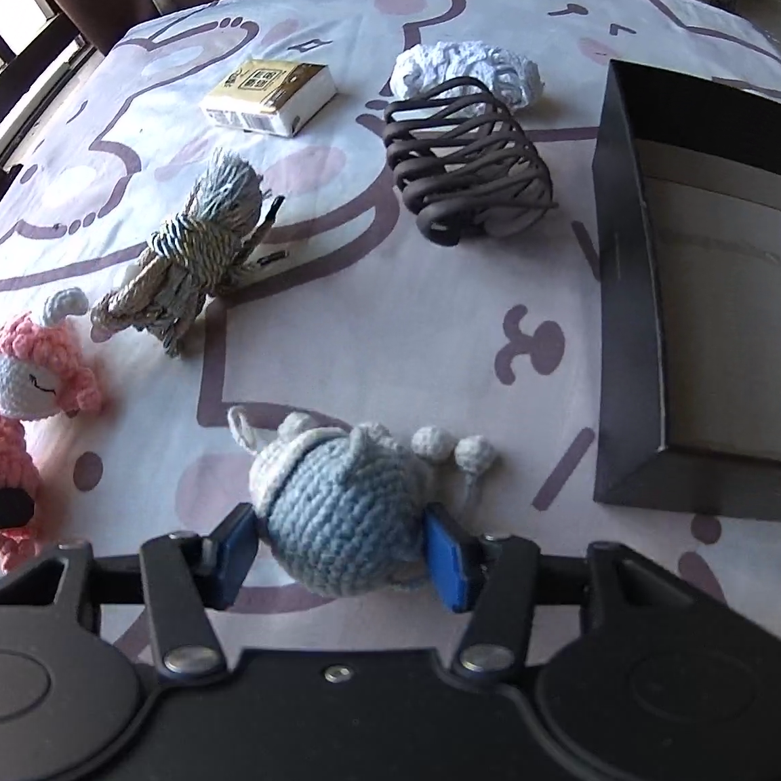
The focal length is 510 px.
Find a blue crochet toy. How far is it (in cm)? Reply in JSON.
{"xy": [338, 502], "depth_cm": 11.9}
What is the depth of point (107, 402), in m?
0.234
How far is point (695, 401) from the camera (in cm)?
16.6
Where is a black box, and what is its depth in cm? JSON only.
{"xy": [737, 309], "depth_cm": 17.5}
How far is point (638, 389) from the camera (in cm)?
12.9
